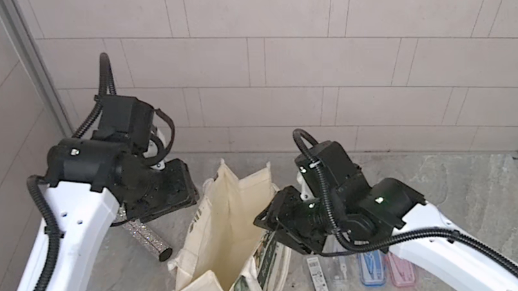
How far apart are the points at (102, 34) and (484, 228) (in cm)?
93.2
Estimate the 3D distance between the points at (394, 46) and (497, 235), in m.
0.477
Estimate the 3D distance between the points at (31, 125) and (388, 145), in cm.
84.5
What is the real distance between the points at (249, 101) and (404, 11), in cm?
39.7
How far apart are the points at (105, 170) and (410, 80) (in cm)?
79.4
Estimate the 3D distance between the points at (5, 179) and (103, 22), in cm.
66.0
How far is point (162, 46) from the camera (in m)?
1.012
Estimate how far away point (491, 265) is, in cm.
50.0
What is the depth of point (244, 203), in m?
0.879
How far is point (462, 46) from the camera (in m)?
1.023
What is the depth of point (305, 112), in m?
1.148
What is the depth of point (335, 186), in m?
0.597
